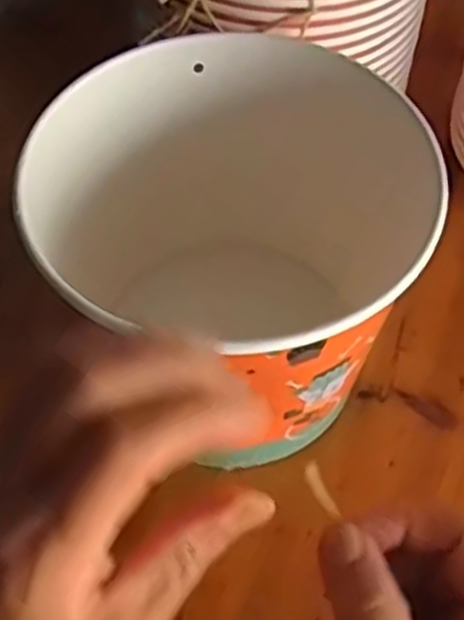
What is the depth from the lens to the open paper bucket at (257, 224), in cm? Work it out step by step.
Edges: (55, 96), (332, 424)
Actual span parallel to the image plane ≈ 19.6 cm
Span in pixels = √((332 − 55)² + (424 − 96)²) = 429 px
Focal length ≈ 790 px
Depth = focal length × actual span ÷ span in pixels = 790 × 19.6 ÷ 429 = 36.1 cm
